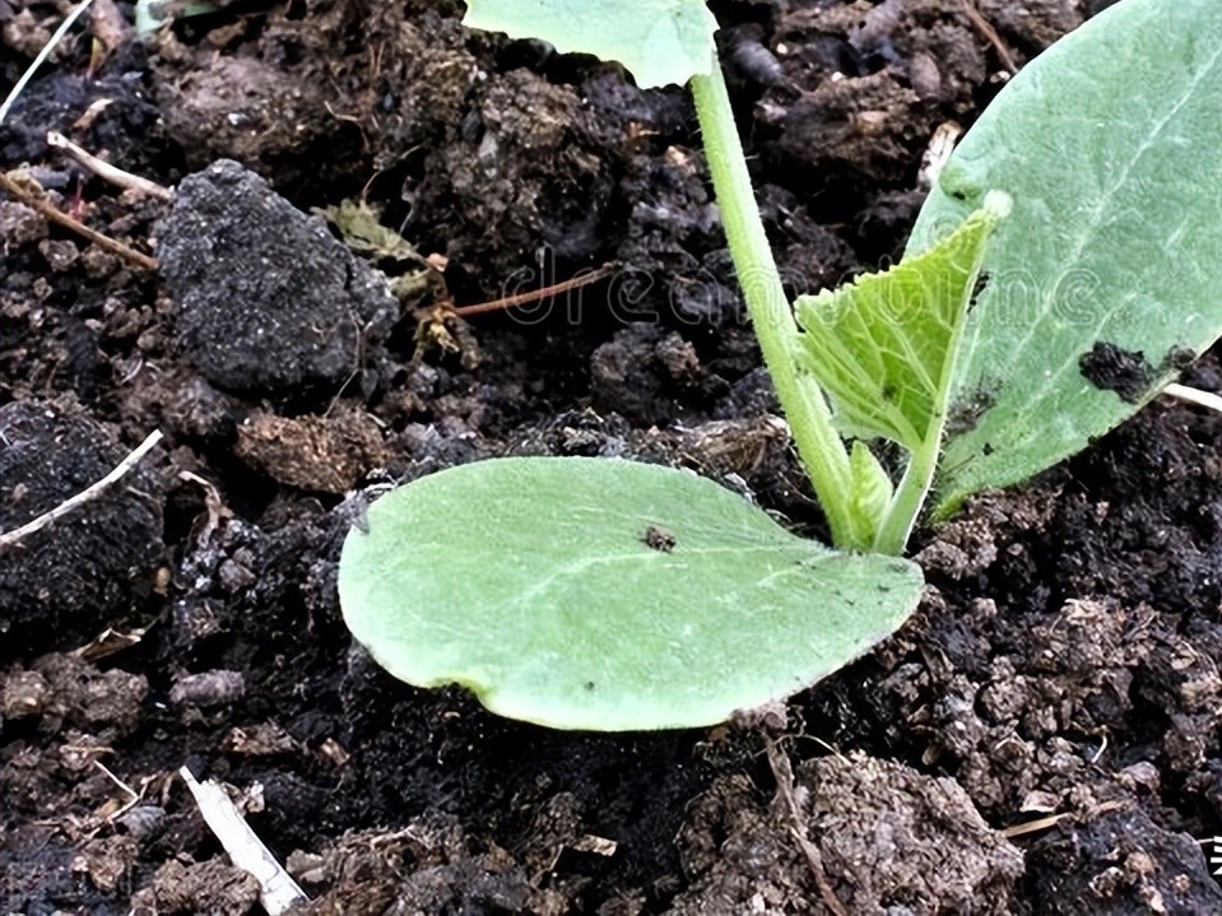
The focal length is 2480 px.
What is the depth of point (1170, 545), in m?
0.237
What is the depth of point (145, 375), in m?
0.248
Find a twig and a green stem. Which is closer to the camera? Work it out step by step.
Twig: at (534, 293), depth ≈ 26.2 cm
Green stem: at (770, 307), depth ≈ 22.2 cm
Compare the depths: 22.2 < 26.2
Closer: green stem
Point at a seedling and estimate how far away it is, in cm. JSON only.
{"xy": [883, 367], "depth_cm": 21.0}
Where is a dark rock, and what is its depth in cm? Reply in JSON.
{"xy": [266, 288], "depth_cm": 24.6}
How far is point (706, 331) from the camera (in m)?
0.258
